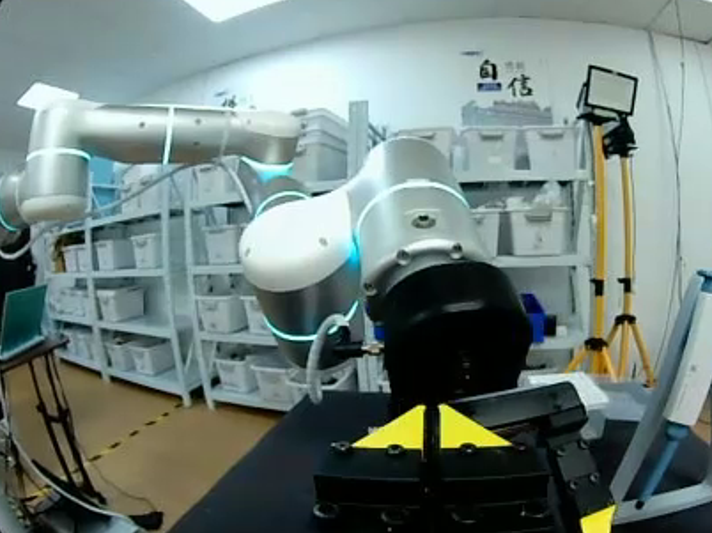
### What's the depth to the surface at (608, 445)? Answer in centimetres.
39.6 cm.

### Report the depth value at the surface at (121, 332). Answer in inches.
Close to 119.8 in.

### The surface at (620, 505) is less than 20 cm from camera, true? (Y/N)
N

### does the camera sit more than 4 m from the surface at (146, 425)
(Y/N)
N

